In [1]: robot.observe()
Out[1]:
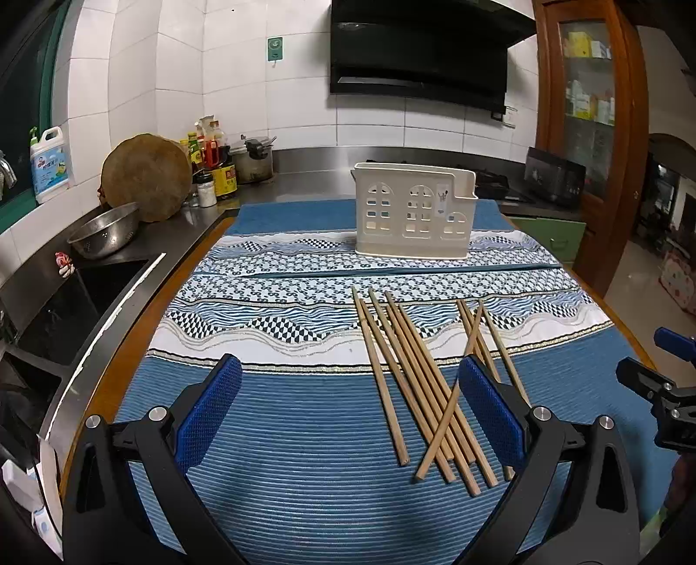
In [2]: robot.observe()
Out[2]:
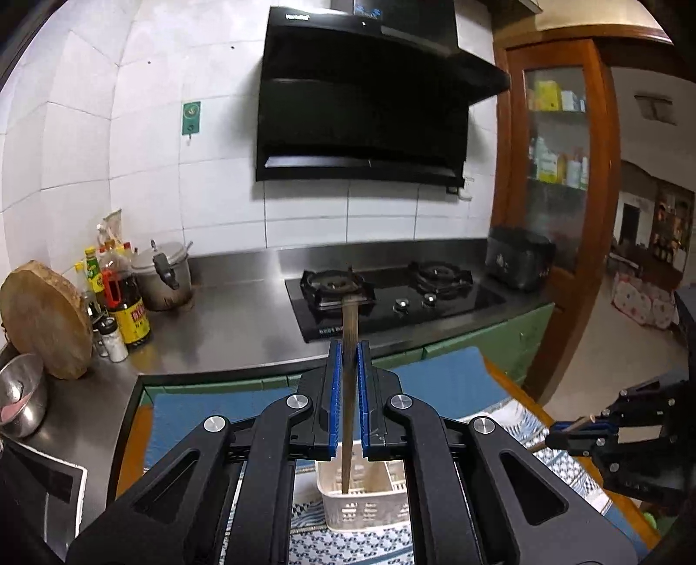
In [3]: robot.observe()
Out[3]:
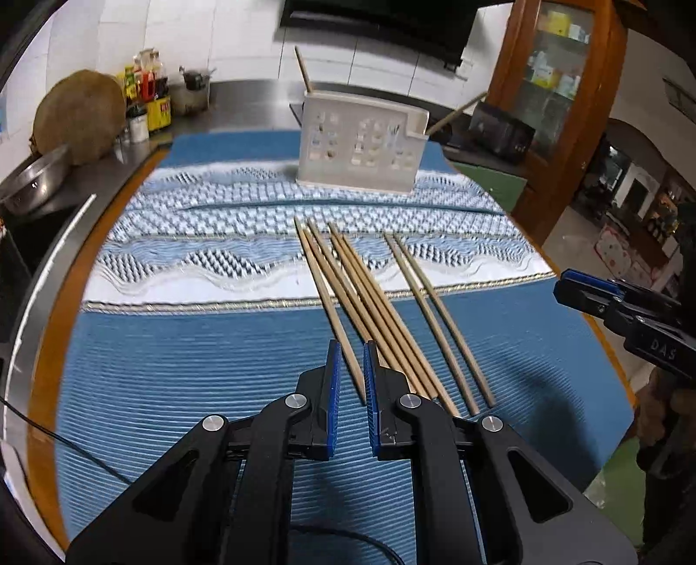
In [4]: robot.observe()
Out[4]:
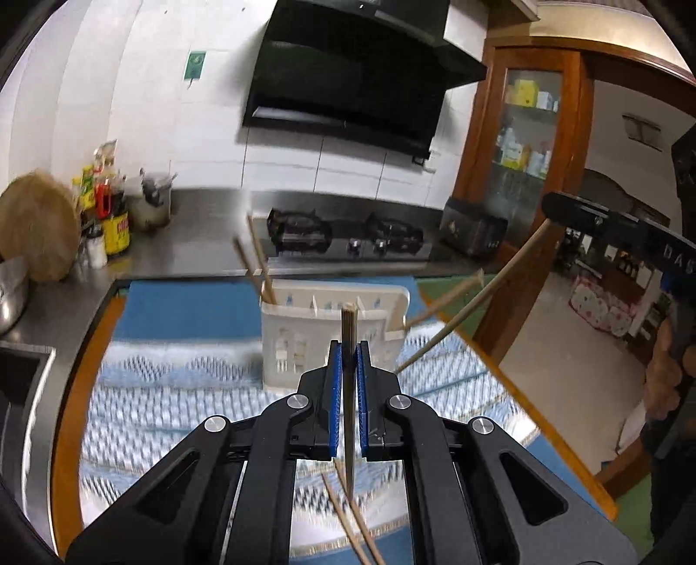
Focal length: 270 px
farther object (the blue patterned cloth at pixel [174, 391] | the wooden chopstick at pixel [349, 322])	blue patterned cloth
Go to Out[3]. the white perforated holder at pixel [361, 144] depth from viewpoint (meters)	0.35
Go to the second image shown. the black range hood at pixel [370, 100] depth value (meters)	0.82
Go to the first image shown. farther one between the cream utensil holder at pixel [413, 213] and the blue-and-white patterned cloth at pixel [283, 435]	cream utensil holder
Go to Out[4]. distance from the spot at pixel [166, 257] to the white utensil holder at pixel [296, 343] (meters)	0.58
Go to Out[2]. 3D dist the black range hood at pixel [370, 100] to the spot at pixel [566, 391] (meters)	2.11
